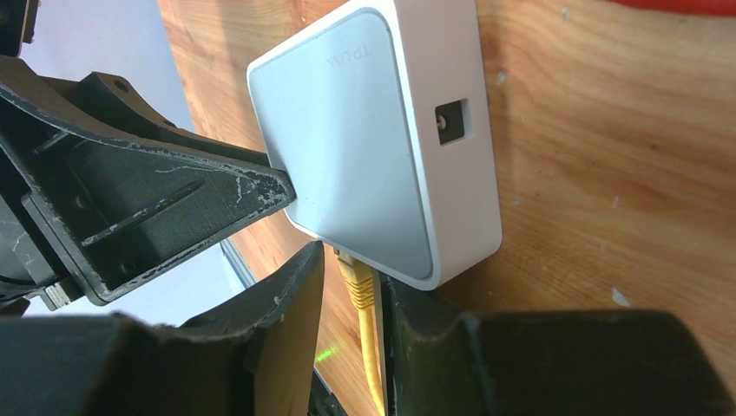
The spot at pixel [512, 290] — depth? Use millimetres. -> about 98 millimetres
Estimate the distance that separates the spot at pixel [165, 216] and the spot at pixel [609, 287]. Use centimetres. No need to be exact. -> about 15 centimetres
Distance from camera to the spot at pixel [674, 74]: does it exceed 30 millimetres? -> yep
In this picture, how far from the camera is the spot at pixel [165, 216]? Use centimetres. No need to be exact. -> about 15 centimetres
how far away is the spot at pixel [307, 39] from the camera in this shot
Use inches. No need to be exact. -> about 4 inches
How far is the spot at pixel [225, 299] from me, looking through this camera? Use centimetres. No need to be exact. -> about 63 centimetres
